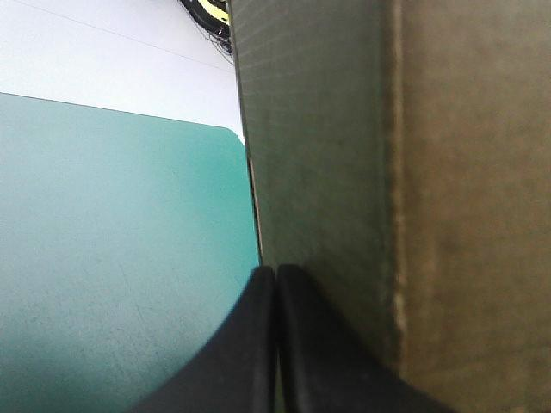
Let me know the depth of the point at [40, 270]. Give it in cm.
About 44.0 cm

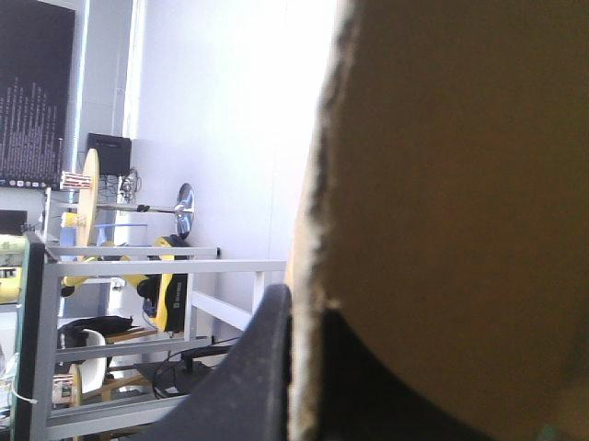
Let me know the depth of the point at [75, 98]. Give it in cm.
About 364.3 cm

